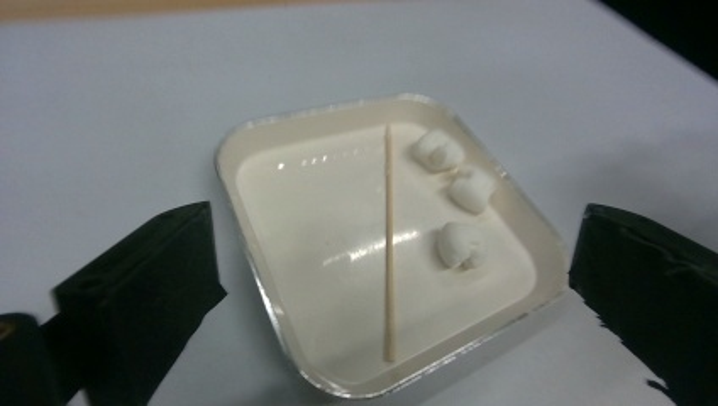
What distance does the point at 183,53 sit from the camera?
257mm

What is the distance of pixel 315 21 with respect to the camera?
1.027 ft

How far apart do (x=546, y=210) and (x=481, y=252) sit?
0.249 feet

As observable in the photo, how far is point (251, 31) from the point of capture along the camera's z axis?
287 mm

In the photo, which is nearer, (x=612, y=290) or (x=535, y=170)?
(x=612, y=290)

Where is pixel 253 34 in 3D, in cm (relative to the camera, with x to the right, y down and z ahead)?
(-8.2, -13.1, 28.4)

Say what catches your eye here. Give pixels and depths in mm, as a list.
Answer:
- tray [254, 142]: 206 mm

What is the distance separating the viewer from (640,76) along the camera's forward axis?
1.194ft

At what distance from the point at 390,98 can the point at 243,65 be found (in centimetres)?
10.9

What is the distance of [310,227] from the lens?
0.625ft

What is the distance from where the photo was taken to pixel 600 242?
7.8 cm

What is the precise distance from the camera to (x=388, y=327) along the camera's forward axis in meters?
0.167

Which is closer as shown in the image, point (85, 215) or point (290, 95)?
point (85, 215)

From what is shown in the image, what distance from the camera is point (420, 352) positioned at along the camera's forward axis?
0.534 feet

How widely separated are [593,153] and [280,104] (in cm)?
23.3

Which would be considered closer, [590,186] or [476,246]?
[476,246]

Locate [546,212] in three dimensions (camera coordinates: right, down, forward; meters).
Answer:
(0.117, 0.006, 0.230)

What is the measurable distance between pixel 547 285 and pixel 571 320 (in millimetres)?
23
